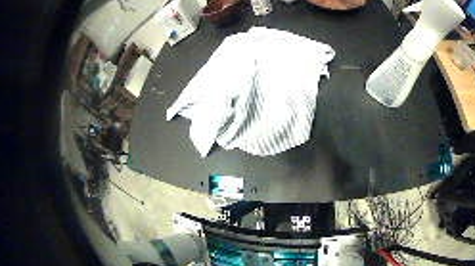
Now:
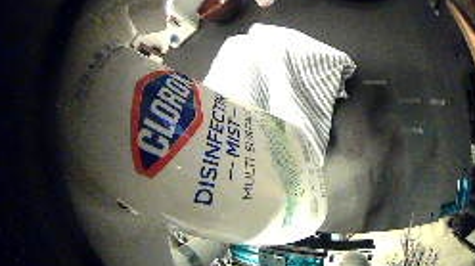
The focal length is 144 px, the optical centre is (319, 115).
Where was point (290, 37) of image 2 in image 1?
[282, 34]
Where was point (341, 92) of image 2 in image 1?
[324, 71]
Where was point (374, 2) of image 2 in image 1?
[350, 16]
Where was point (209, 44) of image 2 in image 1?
[208, 43]
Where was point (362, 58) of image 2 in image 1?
[341, 55]
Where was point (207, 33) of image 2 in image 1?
[207, 33]
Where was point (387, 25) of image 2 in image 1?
[360, 33]
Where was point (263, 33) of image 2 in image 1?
[261, 31]
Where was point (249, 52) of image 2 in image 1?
[248, 46]
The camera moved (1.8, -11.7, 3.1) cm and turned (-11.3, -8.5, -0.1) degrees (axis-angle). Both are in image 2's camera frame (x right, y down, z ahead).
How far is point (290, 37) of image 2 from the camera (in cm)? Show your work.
Same point in image 1: (282, 34)
Lens distortion: too large to triangulate
Depth ≈ 31.3 cm
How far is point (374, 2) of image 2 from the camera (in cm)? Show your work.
Same point in image 1: (350, 16)
Lens distortion: too large to triangulate
Depth ≈ 34.0 cm
